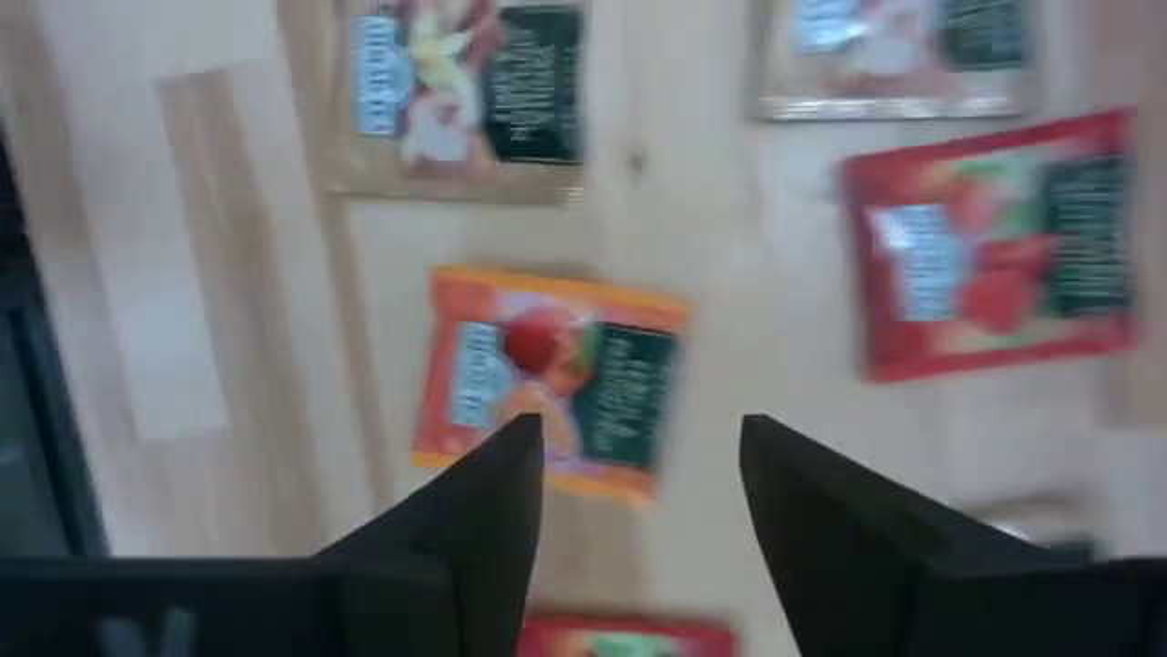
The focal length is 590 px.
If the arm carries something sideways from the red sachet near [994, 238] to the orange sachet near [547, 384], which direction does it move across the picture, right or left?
left
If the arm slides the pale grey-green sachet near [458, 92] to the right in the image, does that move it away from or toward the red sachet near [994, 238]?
toward
